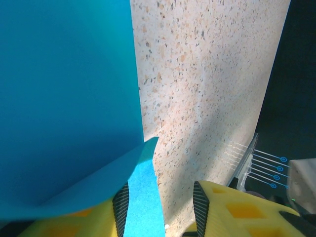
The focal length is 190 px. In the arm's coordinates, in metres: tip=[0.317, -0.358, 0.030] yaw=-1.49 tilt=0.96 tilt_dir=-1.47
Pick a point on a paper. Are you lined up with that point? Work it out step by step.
Paper: at (64, 99)
Spot straight below the gripper: (133, 173)
Gap right in the picture ≈ -0.027 m
Gap up in the picture ≈ 0.050 m
Picture right, in the arm's axes = (cos(yaw), sin(yaw)) = (cos(-1.49), sin(-1.49)) = (0.081, -0.997)
Picture up, in the arm's axes = (-sin(yaw), cos(yaw)) = (0.997, 0.081)
Move = gap right × picture right + gap up × picture up = -0.027 × (0.081, -0.997) + 0.050 × (0.997, 0.081) = (0.048, 0.031) m
New position = tip + move = (0.317, -0.358) + (0.048, 0.031) = (0.365, -0.327) m
Distance to move = √(0.048² + 0.031²) = 0.057 m
Lined up (within 0.02 m)? 0.057 ≥ 0.02, so no
